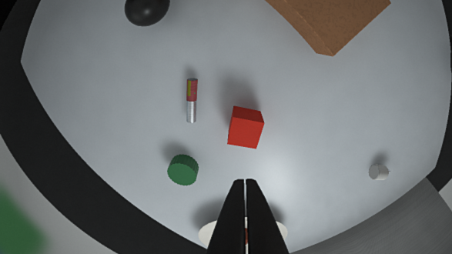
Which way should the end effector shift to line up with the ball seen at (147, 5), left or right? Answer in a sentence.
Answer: The side of the gripper that the ball seen at (147, 5) is on is the left.
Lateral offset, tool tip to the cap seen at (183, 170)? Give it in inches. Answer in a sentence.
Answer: The side-to-side move that centers the gripper on the cap seen at (183, 170) is 2.8 inches to the left.
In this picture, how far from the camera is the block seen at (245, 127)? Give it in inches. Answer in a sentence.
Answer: The depth of the block seen at (245, 127) is 5.9 inches.
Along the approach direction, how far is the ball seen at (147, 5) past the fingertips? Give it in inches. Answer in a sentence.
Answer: The gripper's remaining advance to be level with the ball seen at (147, 5) is 1.9 inches.
